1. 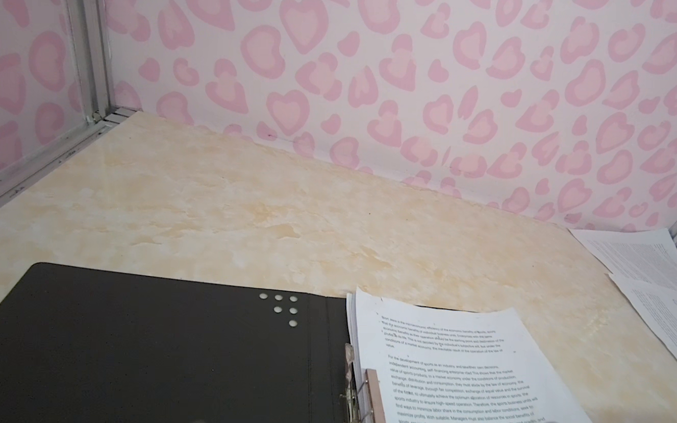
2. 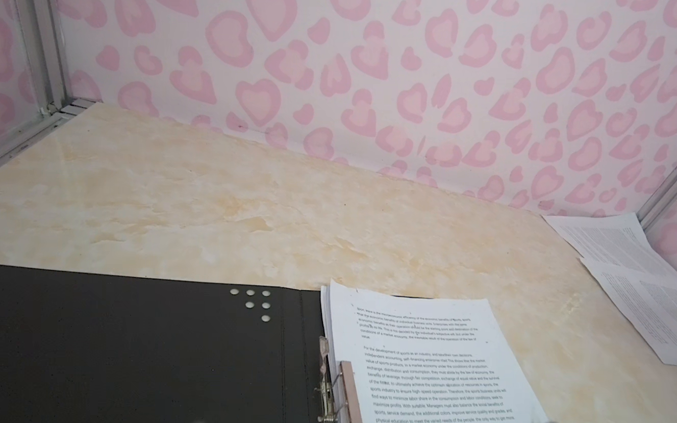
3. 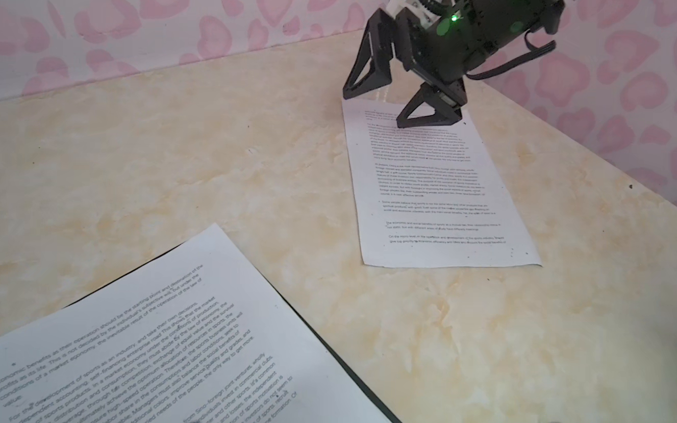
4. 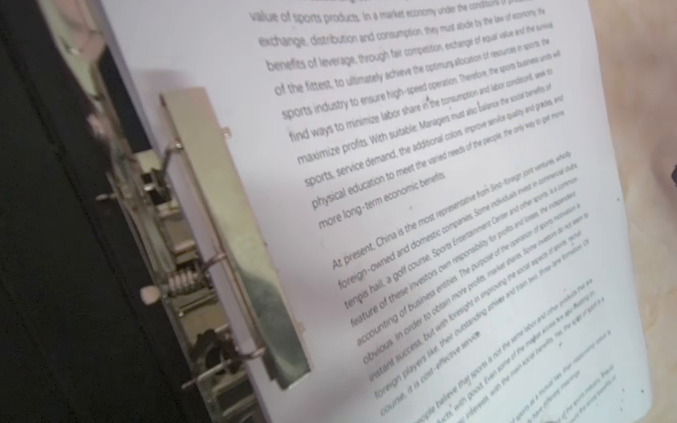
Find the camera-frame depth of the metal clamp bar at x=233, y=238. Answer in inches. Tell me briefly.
Close to 3.7 inches.

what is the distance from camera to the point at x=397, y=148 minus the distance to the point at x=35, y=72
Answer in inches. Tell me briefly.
Around 1.4 inches deeper.

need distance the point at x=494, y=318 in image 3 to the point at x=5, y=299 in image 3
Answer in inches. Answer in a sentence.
It's about 16.2 inches.

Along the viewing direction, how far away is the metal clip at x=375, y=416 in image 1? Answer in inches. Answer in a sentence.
It's about 9.6 inches away.

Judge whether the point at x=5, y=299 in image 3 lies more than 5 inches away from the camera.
Yes

